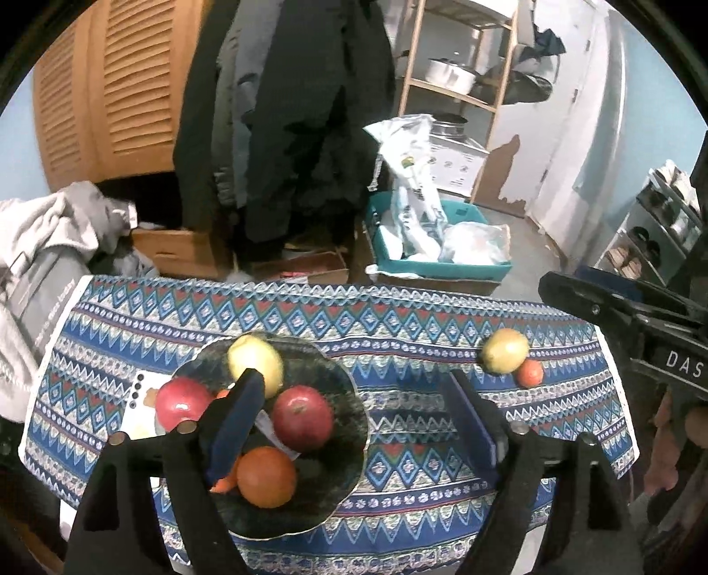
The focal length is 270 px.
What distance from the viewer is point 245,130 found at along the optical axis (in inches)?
16.43

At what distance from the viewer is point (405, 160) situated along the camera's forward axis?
0.49 meters

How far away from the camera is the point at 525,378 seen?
1.167ft

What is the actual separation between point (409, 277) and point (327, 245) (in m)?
0.38

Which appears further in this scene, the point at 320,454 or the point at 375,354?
the point at 375,354

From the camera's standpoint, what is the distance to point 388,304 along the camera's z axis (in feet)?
1.35

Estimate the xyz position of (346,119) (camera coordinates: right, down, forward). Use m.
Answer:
(-0.012, -0.371, 0.473)

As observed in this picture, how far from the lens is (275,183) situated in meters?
0.48

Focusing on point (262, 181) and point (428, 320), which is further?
point (262, 181)

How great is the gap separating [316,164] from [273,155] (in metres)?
0.16

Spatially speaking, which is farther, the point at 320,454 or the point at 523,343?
the point at 523,343

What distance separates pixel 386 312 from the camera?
0.40 metres

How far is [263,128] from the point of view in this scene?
40.0cm

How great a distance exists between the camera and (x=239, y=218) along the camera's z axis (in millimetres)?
595

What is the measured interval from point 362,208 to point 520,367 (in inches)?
19.33

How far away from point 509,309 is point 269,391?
43.1 centimetres

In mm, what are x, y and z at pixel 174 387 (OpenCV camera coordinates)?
(-182, 91, 224)
